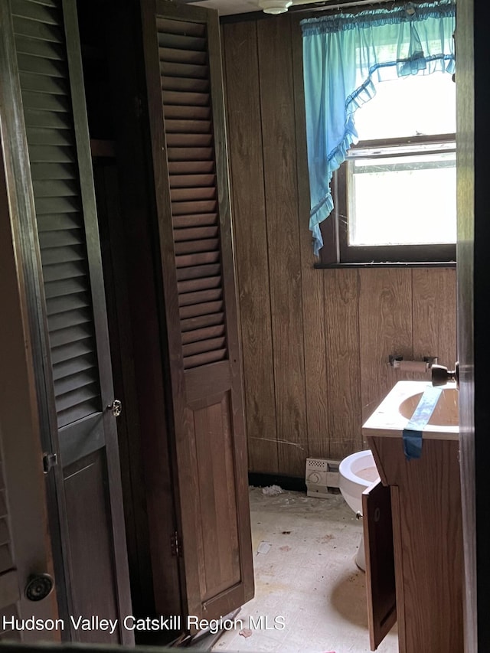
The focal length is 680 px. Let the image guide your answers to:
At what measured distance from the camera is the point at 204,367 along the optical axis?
219cm

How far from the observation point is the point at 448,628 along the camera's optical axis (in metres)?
1.96

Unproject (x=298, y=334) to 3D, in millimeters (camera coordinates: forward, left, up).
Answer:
(3268, -259, -40)

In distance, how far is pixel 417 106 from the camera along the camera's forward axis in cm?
290

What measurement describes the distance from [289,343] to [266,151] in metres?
0.91

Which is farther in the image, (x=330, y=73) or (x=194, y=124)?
(x=330, y=73)

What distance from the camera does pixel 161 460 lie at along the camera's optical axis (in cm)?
215

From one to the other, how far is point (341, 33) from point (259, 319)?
1325 millimetres

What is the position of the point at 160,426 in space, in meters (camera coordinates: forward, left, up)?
(2.14, 0.27, -0.31)

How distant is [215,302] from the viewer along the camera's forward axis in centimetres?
221

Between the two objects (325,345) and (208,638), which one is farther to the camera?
(325,345)

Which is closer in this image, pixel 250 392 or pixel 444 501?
pixel 444 501

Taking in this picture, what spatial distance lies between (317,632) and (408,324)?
1.37 meters

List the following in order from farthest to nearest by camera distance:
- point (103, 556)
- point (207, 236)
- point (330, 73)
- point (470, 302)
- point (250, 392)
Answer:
1. point (250, 392)
2. point (330, 73)
3. point (207, 236)
4. point (103, 556)
5. point (470, 302)

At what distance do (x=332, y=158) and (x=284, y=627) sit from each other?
6.20 feet

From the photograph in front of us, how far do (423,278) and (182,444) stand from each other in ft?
4.68

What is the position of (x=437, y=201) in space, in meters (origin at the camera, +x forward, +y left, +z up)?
(2.96, -0.83, 0.54)

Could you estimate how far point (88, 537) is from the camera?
1742 millimetres

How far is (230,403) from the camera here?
2289 mm

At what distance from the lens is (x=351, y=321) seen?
3.16 meters

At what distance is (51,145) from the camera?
158 centimetres

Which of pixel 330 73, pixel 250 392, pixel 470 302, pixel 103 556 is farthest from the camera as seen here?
pixel 250 392

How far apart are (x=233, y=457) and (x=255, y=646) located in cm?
62
